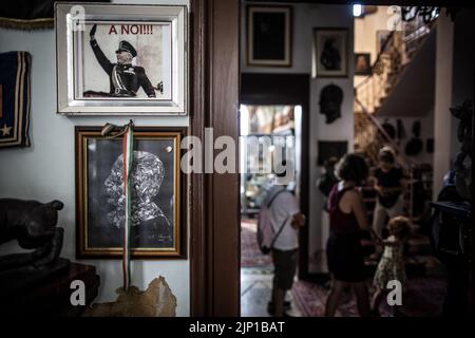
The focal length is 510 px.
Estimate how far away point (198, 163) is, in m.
1.84
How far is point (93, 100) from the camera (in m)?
1.83
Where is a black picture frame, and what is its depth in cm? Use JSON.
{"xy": [145, 194], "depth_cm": 186.9}
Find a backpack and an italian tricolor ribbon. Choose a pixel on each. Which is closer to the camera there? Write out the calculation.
Backpack: pixel (267, 227), depth ≈ 342.7 cm
Italian tricolor ribbon: pixel (126, 189), depth ≈ 183.0 cm
Compare the depths: 183.0 < 342.7
Closer: italian tricolor ribbon
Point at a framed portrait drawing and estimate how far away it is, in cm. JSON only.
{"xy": [120, 59], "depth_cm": 184.0}
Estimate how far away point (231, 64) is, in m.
1.84
